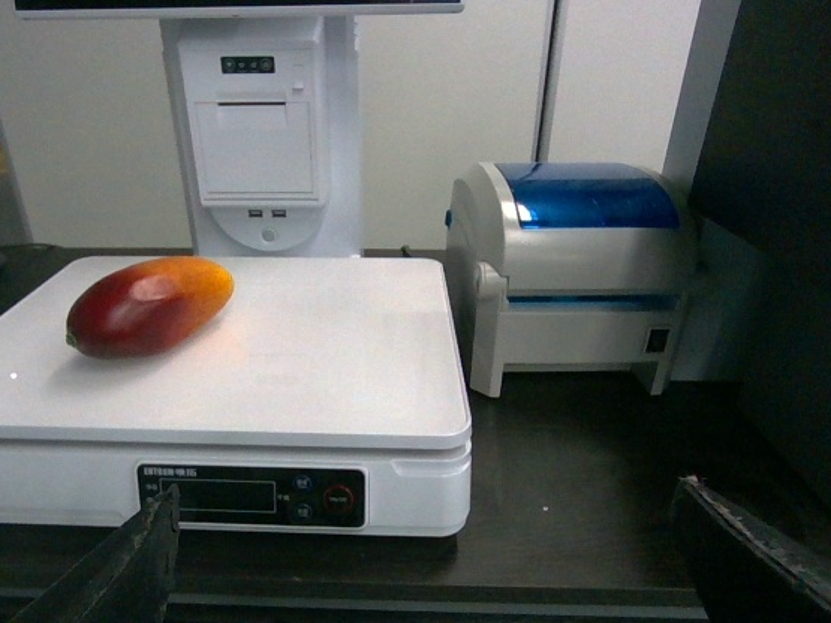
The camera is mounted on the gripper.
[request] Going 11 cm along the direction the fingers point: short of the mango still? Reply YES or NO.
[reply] YES
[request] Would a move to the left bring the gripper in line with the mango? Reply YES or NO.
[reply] YES
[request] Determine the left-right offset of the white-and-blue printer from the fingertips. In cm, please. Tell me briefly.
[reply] Probably 15.1 cm right.
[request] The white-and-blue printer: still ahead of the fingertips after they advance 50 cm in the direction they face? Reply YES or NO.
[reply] NO
